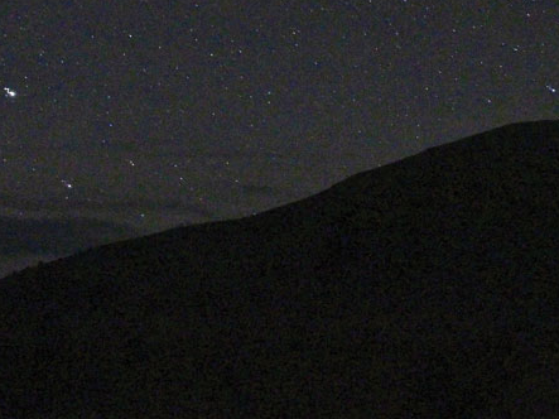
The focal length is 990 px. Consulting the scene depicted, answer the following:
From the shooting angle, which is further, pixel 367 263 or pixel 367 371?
pixel 367 263

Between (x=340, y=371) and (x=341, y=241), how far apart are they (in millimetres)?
11571

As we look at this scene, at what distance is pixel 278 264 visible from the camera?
42.0 m

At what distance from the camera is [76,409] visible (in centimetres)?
2984

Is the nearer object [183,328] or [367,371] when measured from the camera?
[367,371]

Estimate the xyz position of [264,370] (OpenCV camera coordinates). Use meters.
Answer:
(-0.47, 5.05, 31.10)

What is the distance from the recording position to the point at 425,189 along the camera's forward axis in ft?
156

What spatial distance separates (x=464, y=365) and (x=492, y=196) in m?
17.4

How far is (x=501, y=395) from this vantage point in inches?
1027

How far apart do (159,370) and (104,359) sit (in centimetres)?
237

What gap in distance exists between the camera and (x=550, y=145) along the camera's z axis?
54.2 m

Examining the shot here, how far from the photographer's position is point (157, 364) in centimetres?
3248

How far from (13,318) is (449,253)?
17.2m

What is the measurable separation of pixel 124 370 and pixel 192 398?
11.2ft

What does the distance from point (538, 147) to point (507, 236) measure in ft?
54.1

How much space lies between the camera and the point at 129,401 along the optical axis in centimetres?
3004

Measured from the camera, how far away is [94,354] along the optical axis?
111 ft

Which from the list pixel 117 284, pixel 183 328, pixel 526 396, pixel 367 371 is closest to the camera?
pixel 526 396

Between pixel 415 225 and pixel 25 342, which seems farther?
pixel 415 225

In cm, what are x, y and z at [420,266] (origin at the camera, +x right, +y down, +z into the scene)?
(553, 225, 3848)

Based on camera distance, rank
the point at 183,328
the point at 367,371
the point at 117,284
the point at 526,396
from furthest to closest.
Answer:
the point at 117,284
the point at 183,328
the point at 367,371
the point at 526,396

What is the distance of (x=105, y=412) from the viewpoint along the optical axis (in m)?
29.5

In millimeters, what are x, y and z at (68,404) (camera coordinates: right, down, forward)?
(-6389, 5921, 30369)
